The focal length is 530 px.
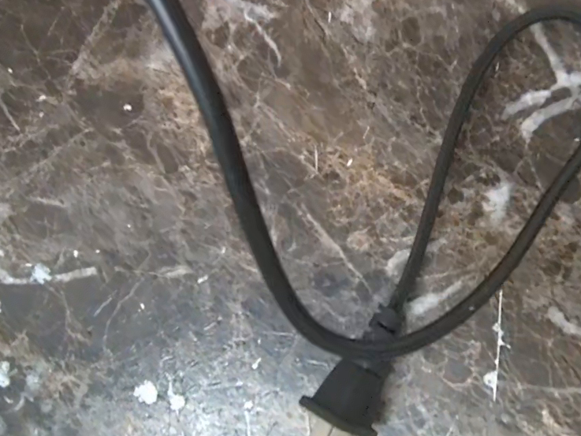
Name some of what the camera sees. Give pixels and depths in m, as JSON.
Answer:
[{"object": "plug", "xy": [346, 396], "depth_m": 0.191}]

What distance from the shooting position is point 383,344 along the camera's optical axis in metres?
0.190

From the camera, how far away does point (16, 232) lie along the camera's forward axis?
0.850 feet

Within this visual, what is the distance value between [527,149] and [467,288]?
52 millimetres

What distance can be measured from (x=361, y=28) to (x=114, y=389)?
0.161 m

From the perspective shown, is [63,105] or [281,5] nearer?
[281,5]

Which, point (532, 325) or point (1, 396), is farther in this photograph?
point (1, 396)

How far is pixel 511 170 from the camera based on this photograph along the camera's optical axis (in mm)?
177

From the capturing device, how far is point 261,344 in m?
0.212

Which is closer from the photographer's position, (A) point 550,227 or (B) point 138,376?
(A) point 550,227

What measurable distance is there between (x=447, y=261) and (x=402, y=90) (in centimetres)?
6.3

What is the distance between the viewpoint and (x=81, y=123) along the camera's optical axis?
0.824ft

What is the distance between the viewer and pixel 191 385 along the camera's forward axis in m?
0.222

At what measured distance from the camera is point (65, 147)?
25.3 cm

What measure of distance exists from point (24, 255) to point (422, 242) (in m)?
0.164

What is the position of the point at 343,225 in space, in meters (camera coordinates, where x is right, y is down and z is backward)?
(0.021, 0.003, -0.202)

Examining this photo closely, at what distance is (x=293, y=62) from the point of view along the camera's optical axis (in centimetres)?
21.5

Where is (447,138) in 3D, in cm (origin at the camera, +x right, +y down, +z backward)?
(5.8, -2.7, -18.6)
